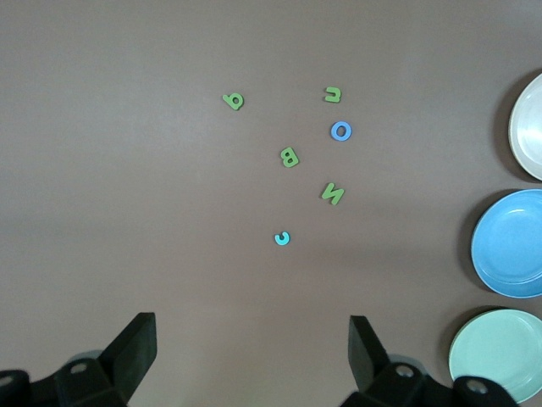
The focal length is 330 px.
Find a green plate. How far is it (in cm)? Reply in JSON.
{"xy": [497, 348], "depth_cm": 62.6}
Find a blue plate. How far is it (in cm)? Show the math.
Pixel: (506, 237)
Edges: (506, 197), (506, 295)
Apparent size = 295 - 197 = 98 px
Physical size ≈ 18.2 cm
Distance = focal length * physical size / apparent size = 330 * 18.2 / 98 = 61.3 cm
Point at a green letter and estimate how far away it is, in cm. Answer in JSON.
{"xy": [290, 160], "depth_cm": 57.4}
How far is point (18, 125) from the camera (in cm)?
56.6
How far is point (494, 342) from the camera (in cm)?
62.5
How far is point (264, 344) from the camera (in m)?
0.63
